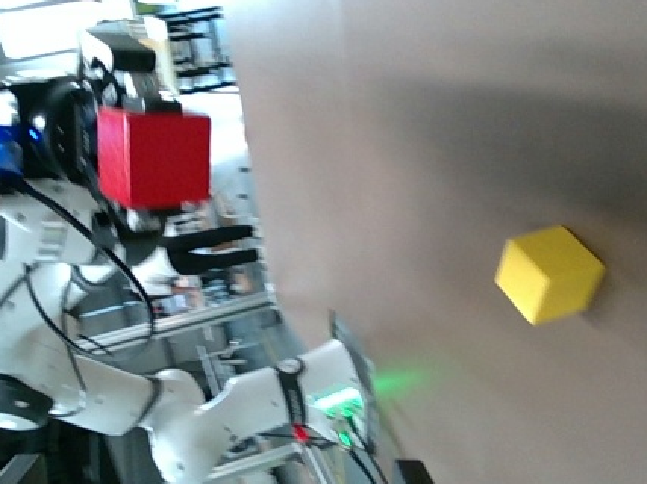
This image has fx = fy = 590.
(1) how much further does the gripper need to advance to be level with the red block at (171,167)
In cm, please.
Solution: 17.7 centimeters
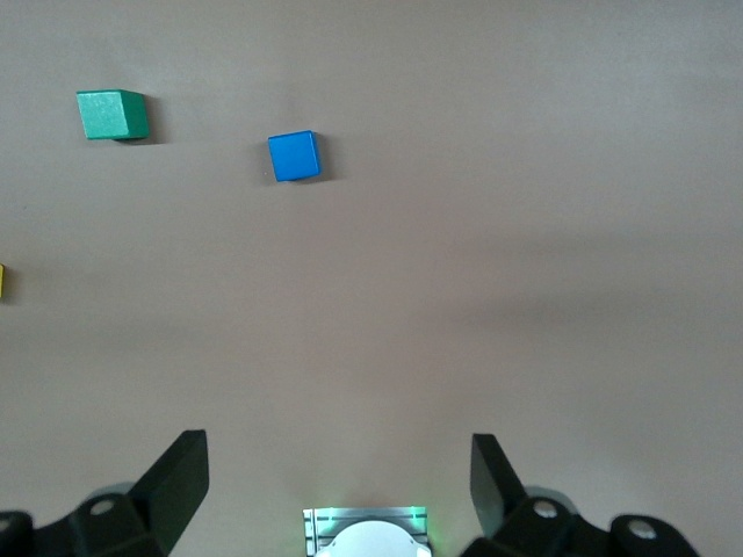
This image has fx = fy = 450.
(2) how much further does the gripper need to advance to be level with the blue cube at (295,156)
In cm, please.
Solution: 36.2 centimeters
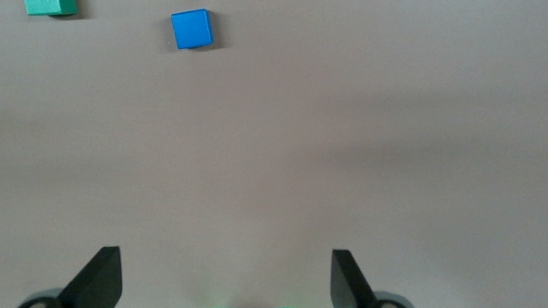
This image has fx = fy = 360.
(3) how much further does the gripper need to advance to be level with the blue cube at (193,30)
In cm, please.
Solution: 36.6 centimeters
